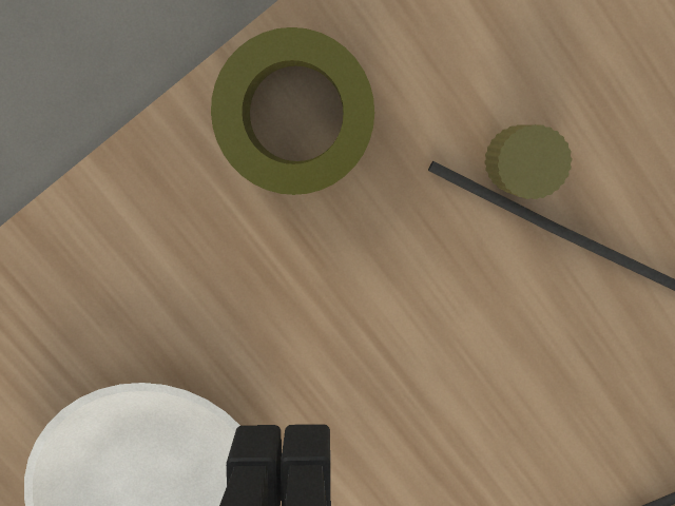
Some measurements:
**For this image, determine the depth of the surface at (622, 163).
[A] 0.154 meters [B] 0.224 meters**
B

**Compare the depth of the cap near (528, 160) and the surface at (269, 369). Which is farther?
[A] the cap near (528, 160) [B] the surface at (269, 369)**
B

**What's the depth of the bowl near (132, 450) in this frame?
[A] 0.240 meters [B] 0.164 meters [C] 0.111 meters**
A

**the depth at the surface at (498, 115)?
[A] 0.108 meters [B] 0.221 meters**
B

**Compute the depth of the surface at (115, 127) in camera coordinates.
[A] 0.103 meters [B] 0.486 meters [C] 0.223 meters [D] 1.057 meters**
C

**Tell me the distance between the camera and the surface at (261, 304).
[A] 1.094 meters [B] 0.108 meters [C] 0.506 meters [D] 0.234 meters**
D

